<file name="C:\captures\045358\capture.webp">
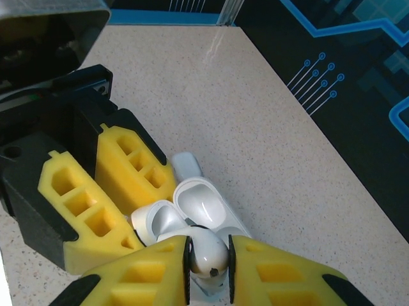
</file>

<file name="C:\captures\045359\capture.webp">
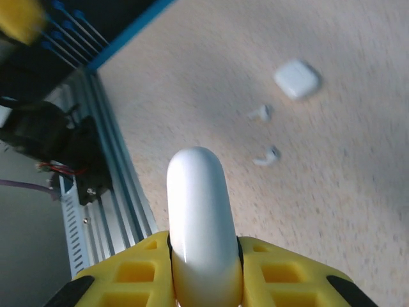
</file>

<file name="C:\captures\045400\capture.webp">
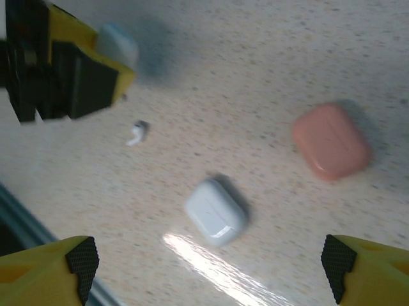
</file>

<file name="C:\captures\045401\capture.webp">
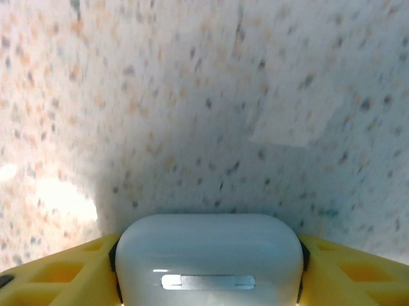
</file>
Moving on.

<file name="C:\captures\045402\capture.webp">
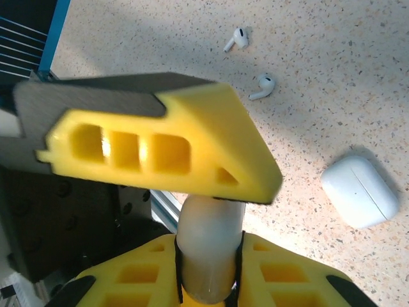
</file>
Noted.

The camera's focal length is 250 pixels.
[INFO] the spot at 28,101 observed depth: 6 cm
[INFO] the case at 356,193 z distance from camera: 21 cm
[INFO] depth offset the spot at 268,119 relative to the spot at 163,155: 21 cm
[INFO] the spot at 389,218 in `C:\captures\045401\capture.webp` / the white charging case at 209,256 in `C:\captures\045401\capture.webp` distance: 7 cm
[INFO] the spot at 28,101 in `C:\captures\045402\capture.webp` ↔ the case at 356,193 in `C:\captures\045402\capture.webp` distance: 23 cm
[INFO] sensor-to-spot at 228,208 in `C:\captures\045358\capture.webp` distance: 12 cm
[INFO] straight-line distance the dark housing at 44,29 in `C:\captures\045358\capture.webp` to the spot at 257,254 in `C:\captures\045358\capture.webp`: 9 cm
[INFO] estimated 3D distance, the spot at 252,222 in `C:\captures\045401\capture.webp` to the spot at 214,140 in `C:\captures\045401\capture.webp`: 3 cm
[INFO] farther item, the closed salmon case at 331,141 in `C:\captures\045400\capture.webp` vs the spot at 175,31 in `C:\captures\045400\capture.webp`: The spot at 175,31 in `C:\captures\045400\capture.webp`
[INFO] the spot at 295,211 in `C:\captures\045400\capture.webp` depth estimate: 21 cm
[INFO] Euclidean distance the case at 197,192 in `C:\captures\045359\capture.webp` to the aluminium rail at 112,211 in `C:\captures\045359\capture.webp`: 37 cm
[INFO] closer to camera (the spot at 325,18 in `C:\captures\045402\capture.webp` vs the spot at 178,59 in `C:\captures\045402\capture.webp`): The spot at 325,18 in `C:\captures\045402\capture.webp`
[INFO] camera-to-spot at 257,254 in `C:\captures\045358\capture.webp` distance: 7 cm
